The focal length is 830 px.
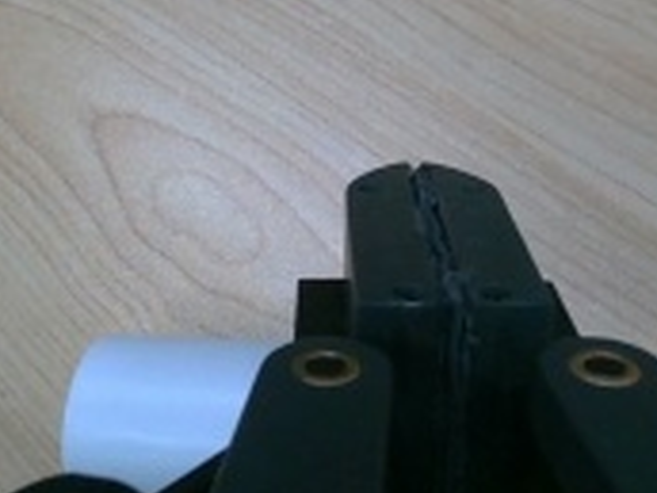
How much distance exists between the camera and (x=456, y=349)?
0.08m

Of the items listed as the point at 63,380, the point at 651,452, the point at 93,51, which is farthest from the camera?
the point at 93,51

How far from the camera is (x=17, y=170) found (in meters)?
0.16

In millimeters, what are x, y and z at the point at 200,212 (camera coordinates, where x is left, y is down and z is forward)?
(23, -6, 150)

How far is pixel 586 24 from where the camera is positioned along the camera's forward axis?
0.15 metres

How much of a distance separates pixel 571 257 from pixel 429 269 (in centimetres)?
6.1

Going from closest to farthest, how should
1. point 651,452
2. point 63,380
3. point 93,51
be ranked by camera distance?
point 651,452, point 63,380, point 93,51

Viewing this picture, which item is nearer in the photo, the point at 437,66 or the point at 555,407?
the point at 555,407

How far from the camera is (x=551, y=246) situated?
0.14 meters

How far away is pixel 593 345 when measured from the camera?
2.93 inches

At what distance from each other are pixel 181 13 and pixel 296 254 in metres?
0.06

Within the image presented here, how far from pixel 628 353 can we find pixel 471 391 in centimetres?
1.5

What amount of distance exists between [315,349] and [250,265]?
7.0 centimetres

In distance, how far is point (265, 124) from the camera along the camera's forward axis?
0.509ft

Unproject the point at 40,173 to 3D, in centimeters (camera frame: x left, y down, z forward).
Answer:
(5.4, -1.4, 15.8)

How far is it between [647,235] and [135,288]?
0.286 ft

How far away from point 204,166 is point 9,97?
0.150 feet

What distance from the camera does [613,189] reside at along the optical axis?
0.462 feet

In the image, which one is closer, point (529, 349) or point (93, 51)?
point (529, 349)

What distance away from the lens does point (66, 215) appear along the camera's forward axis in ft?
0.50

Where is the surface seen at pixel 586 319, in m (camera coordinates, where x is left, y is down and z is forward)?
(-0.041, 0.011, 0.133)

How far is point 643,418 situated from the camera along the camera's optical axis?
0.07 m
